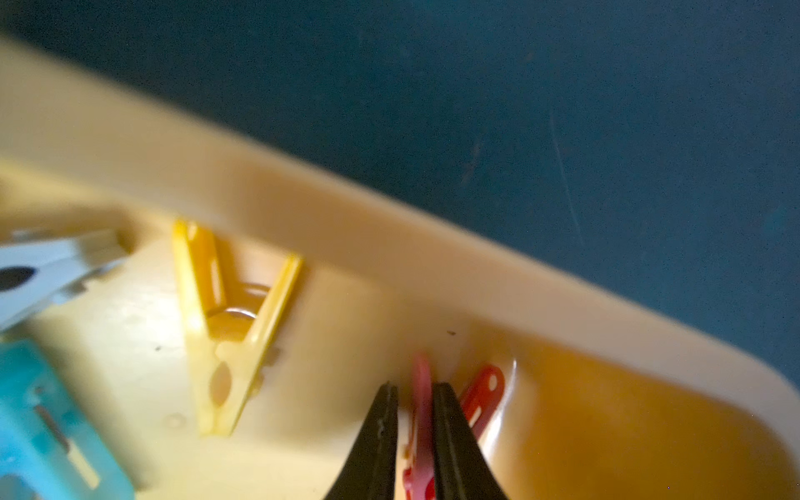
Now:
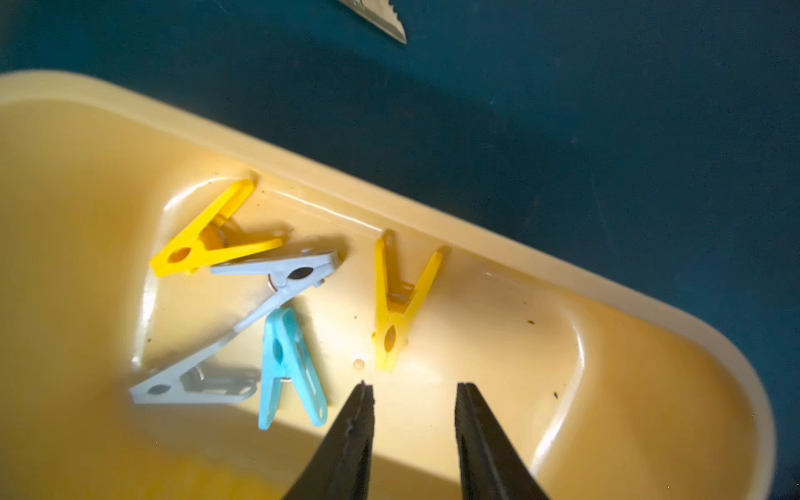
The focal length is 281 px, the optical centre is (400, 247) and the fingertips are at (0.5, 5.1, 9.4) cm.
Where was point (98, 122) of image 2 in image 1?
out of view
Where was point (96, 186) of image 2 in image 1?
out of view
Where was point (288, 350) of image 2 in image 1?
[8, 427]
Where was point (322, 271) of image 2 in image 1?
[60, 271]
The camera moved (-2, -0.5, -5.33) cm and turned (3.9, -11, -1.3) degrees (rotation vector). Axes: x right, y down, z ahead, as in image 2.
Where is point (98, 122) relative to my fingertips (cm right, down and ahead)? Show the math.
In image 1: out of view, so can't triangulate
Depth by eye ≈ 8.9 cm
Right of the camera ≈ -9.6 cm
Down from the camera ≈ -3.7 cm
Offset = (right, down, depth) − fingertips = (-9.6, -3.7, 8.9) − (0.5, 5.1, 9.4) = (-10.1, -8.8, -0.5) cm
Would closing now pinch that exact spot? no
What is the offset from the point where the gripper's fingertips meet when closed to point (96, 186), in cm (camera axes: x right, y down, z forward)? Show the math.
In image 1: out of view, so can't triangulate
Depth by eye ≈ 10.4 cm
Right of the camera ≈ -11.3 cm
Down from the camera ≈ -2.1 cm
Offset = (right, down, depth) − fingertips = (-11.3, -2.1, 10.4) − (0.5, 5.1, 9.4) = (-11.8, -7.2, 1.0) cm
Would closing now pinch that exact spot? no
